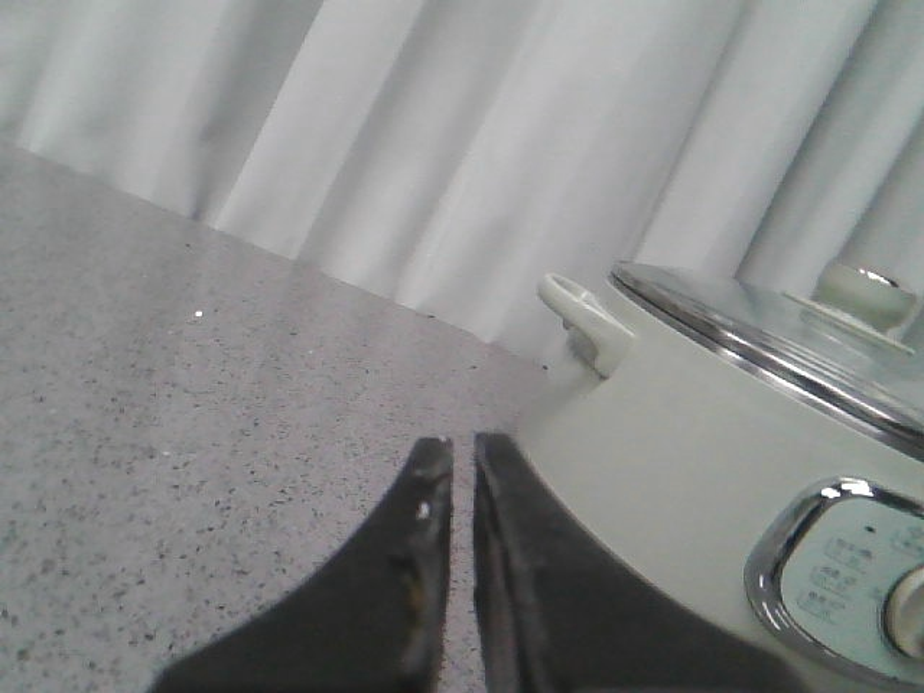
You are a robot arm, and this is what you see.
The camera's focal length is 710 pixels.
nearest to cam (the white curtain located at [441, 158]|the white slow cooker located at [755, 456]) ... The white slow cooker
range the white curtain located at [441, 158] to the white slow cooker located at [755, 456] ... 45.2 centimetres
